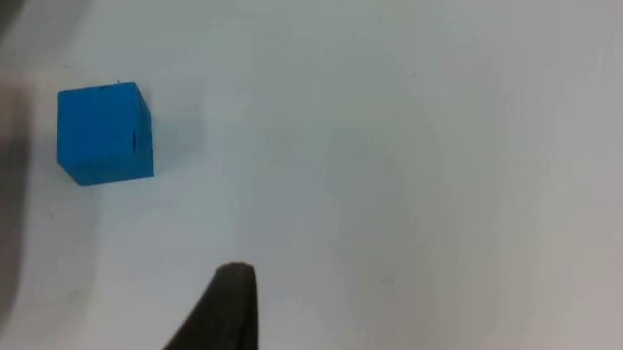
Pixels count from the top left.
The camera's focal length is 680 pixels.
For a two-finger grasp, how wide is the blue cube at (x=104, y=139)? It measures about 2.4 inches.
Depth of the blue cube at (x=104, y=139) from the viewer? Close to 16.6 inches.
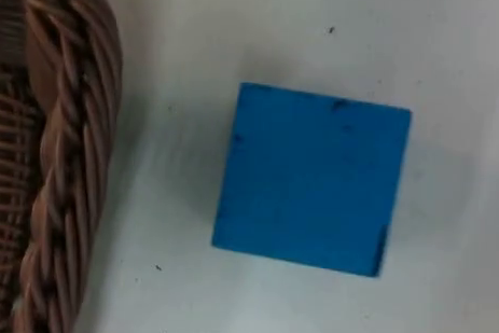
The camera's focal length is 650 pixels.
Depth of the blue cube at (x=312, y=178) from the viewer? Close to 7.4 inches.
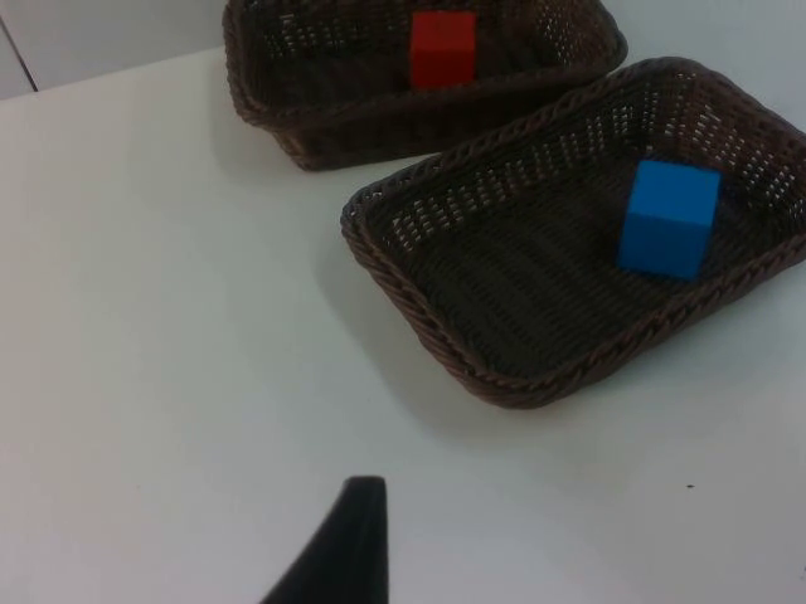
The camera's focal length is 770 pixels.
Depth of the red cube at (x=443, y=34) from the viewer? Close to 23.3 inches.
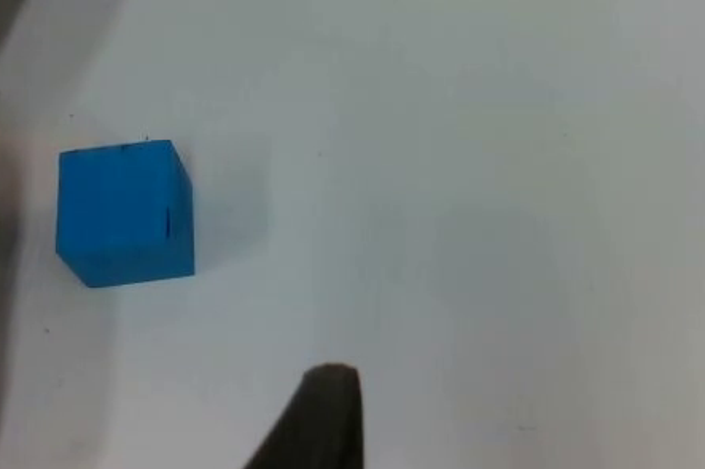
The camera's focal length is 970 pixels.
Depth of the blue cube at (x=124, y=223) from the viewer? Close to 16.8 inches.
